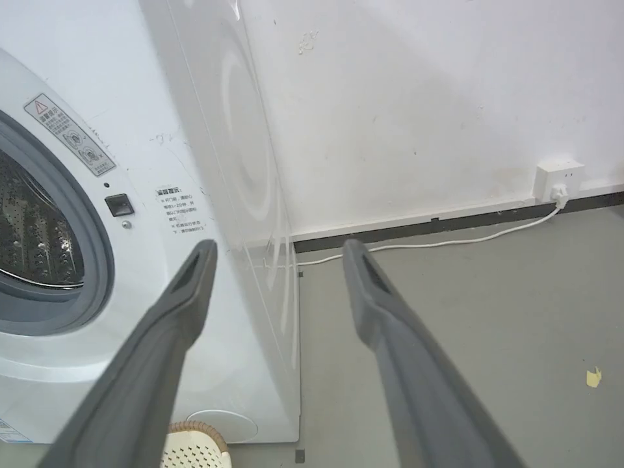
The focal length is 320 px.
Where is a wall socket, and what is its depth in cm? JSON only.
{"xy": [557, 171], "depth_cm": 75.2}
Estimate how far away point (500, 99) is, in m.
0.706
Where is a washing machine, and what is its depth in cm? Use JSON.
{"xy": [66, 148], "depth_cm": 28.5}
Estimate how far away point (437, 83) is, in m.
0.698
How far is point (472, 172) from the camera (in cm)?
79.8
